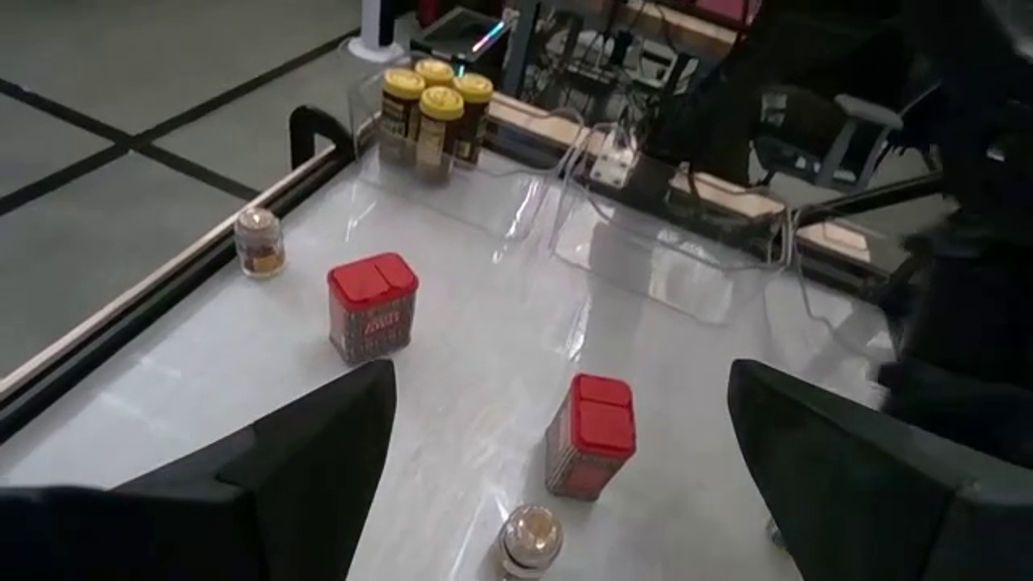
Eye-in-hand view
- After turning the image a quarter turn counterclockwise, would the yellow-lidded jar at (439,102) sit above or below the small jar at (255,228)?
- above
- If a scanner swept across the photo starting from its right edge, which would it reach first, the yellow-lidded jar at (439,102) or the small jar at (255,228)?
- the yellow-lidded jar
